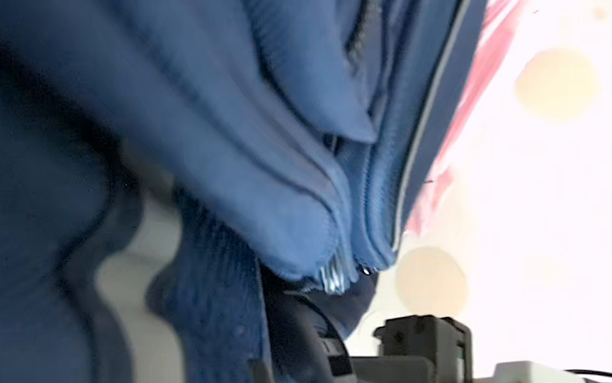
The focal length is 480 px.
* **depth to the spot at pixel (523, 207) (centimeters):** 78
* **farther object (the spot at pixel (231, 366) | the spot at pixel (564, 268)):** spot at pixel (564, 268)
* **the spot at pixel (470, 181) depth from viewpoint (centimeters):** 80
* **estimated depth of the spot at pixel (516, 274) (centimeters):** 78
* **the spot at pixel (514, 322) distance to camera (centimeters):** 78
